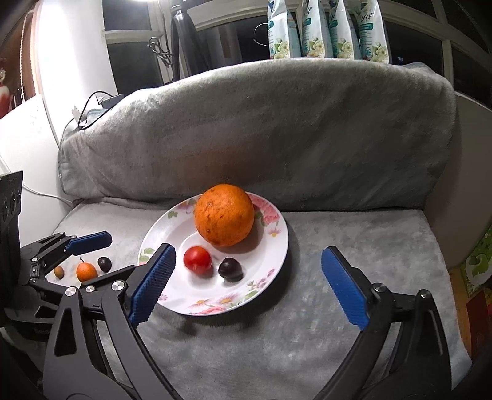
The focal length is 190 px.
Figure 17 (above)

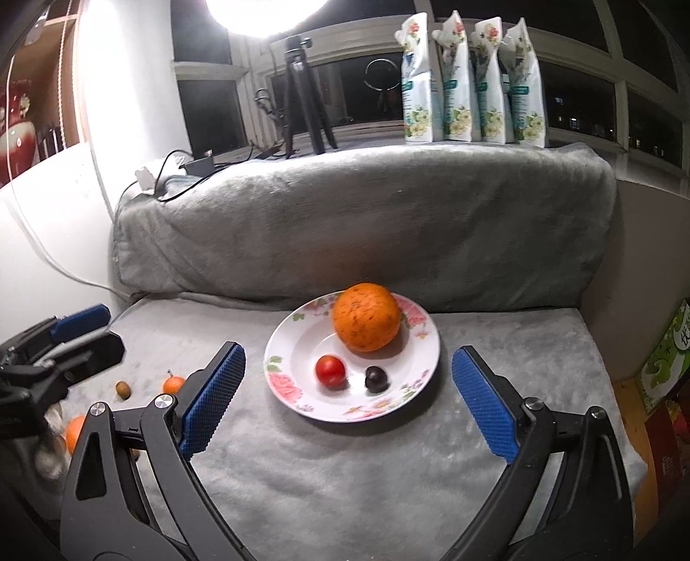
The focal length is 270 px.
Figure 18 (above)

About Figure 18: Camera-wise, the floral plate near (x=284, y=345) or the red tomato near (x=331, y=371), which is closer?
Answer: The red tomato.
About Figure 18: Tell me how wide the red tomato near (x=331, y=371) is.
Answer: 2.9 cm.
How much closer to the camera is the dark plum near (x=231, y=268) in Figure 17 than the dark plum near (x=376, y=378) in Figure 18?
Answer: 5.3 cm.
